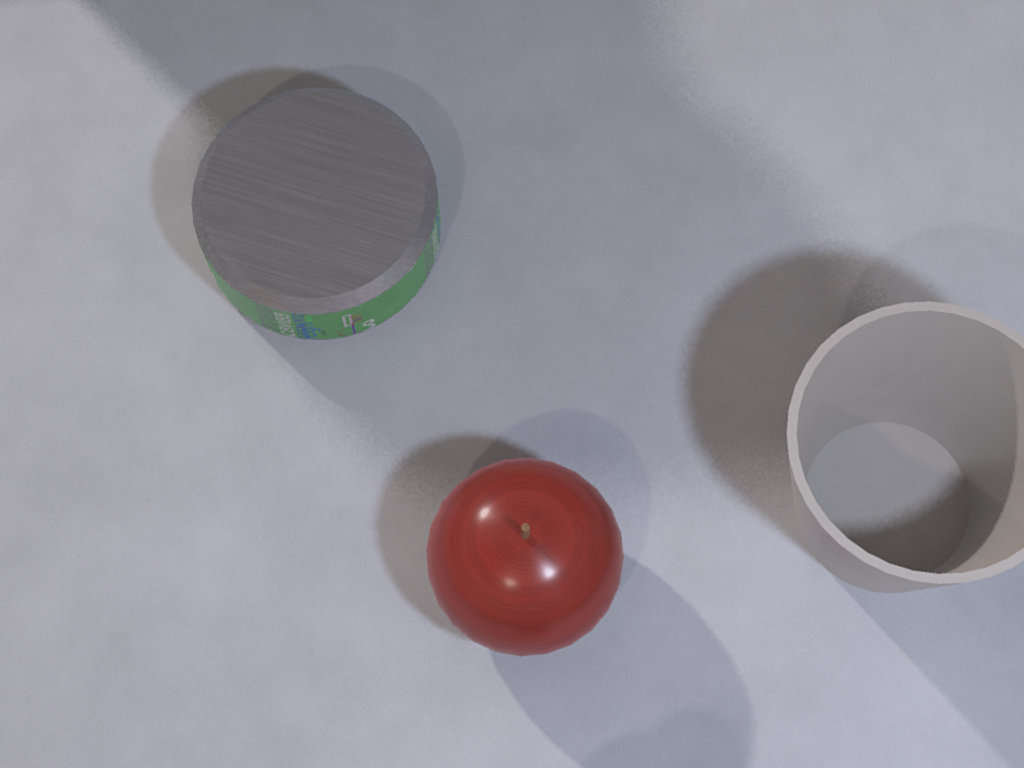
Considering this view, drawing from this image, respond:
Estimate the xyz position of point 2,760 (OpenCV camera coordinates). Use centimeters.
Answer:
(-16.8, 12.4, 60.5)

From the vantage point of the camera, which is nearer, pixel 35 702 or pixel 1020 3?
pixel 35 702

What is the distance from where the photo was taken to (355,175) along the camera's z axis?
633mm

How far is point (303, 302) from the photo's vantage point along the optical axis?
24.38 inches

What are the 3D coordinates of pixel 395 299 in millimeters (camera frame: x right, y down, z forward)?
(-40, -29, 637)

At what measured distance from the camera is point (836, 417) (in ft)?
2.036

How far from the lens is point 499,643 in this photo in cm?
58.0

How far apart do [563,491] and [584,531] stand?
15 mm

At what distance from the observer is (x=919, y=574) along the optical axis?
0.544 meters

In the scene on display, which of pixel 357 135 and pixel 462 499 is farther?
pixel 357 135

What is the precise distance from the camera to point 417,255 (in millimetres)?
627

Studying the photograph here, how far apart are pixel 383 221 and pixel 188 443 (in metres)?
0.103

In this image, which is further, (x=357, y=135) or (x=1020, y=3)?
(x=1020, y=3)

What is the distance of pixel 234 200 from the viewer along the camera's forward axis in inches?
24.79

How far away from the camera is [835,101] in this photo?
2.230ft

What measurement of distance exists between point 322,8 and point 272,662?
24.7 centimetres

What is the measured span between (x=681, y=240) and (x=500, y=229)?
65mm

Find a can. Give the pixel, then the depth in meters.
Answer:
[317,213], 0.628 meters
